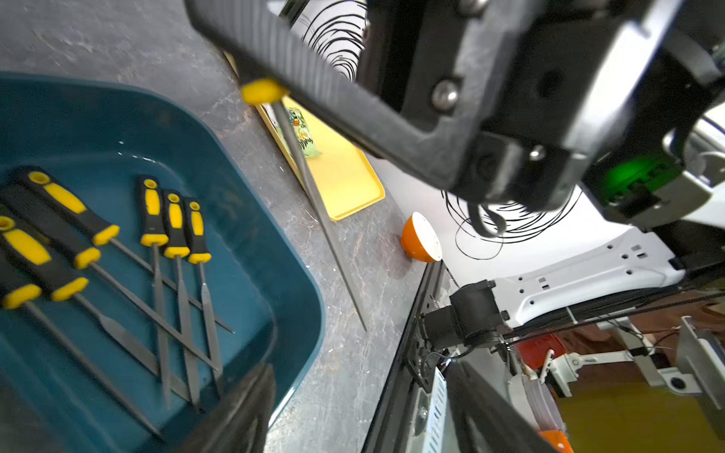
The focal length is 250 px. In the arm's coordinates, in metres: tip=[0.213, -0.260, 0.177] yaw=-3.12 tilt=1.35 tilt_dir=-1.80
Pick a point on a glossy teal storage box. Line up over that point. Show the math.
Glossy teal storage box: pixel (99, 133)
Going straight down, the gripper lands at: (184, 427)
Offset right in the image ≈ -0.148 m
Offset up in the image ≈ 0.161 m
Image right, in the arm's axes = (cos(yaw), sin(yaw)) = (cos(-3.12), sin(-3.12)) = (-1.000, -0.022)
Image up, in the arm's axes = (-sin(yaw), cos(yaw)) = (0.022, -1.000)
Move = offset right × image right + offset up × image up = -0.148 × (-1.000, -0.022) + 0.161 × (0.022, -1.000) = (0.152, -0.158) m
Goal = tip + move = (0.213, -0.260) + (0.152, -0.158) = (0.365, -0.418) m
Distance to move = √(0.152² + (-0.158)²) = 0.219 m
Lined up already (within 0.02 m)? 0.219 ≥ 0.02, so no
